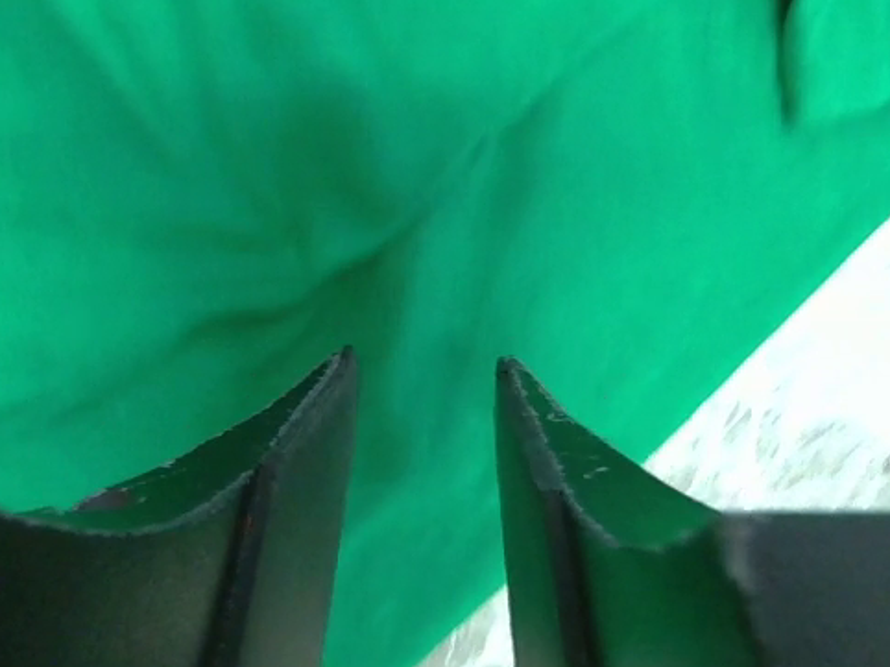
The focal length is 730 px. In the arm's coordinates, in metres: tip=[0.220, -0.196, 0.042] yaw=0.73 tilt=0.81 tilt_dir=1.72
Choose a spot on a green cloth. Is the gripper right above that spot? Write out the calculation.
Green cloth: pixel (228, 109)
Spot straight below the gripper: (368, 334)
Offset right in the picture ≈ -0.031 m
Offset up in the picture ≈ 0.052 m
Picture right, in the arm's axes = (cos(yaw), sin(yaw)) = (cos(0.73), sin(0.73)) = (0.745, 0.667)
Picture up, in the arm's axes = (-sin(yaw), cos(yaw)) = (-0.667, 0.745)
Move = offset right · picture right + offset up · picture up = -0.031 · (0.745, 0.667) + 0.052 · (-0.667, 0.745) = (-0.058, 0.018) m
Goal = tip + move = (0.220, -0.196) + (-0.058, 0.018) = (0.162, -0.178) m
Distance to move = √((-0.058)² + 0.018²) = 0.061 m
Lined up (within 0.02 m)? 0.061 ≥ 0.02, so no
